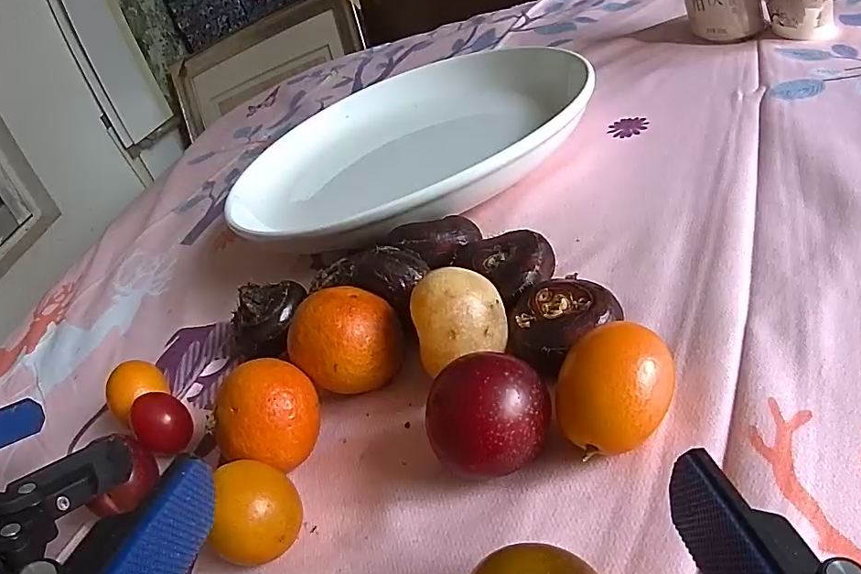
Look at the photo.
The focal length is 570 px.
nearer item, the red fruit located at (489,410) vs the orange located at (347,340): red fruit
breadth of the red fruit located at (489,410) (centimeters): 4
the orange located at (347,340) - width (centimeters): 4
